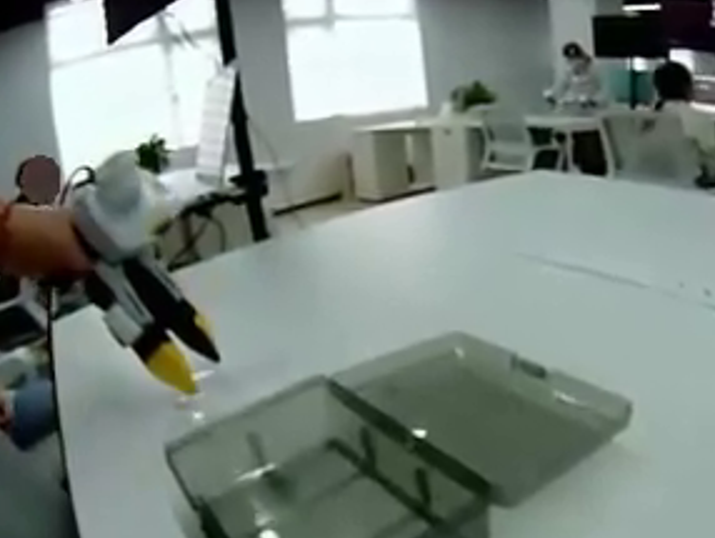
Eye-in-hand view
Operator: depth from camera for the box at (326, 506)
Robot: approx. 28.1 cm
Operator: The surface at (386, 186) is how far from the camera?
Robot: approx. 505.6 cm
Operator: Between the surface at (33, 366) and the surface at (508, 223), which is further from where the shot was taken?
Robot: the surface at (33, 366)
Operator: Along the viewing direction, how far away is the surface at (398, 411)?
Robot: approx. 31.7 cm
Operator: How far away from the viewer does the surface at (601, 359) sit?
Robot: approx. 38.5 cm
